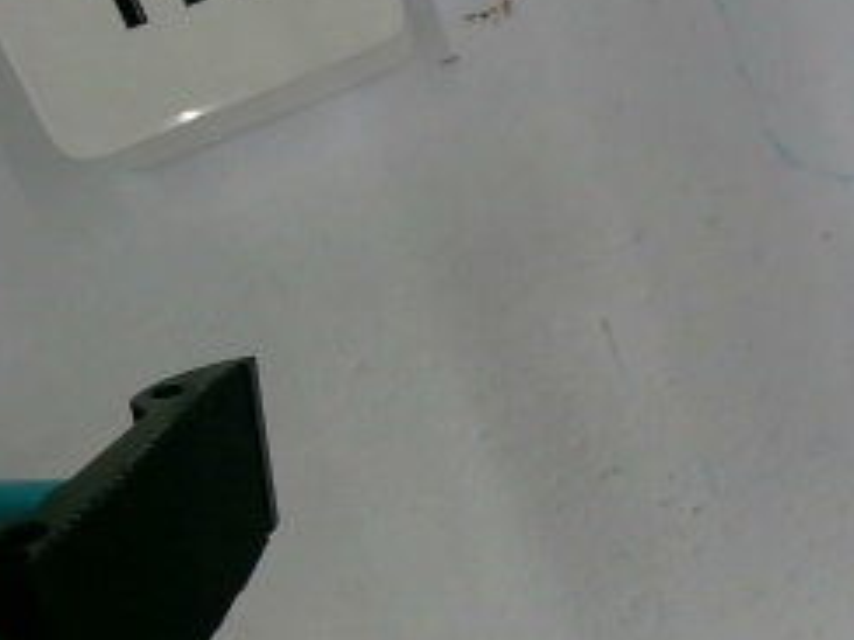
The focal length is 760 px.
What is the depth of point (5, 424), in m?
0.207
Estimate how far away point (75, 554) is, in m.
0.064
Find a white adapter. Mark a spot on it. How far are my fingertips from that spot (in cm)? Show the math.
Where the fingertips would meet: at (601, 382), depth ≈ 11.2 cm
White adapter: at (180, 26), depth ≈ 16.9 cm
Forward = object depth − fingertip depth = 16.9 − 11.2 = 5.7 cm
Right of the fingertips ≈ -9.0 cm
Down from the fingertips ≈ -7.6 cm
Total distance = √(forward² + right² + down²) = √(5.7² + (-9.0)² + (-7.6)²) = 13.1 cm
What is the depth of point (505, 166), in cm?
21.0
